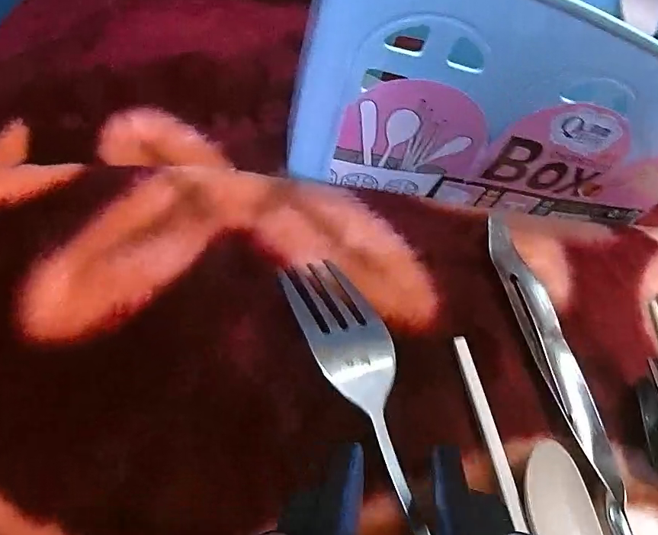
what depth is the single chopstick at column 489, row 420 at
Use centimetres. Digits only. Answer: 12.6
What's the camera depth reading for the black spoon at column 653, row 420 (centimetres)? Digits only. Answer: 13.3
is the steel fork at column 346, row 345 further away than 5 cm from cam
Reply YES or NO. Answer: YES
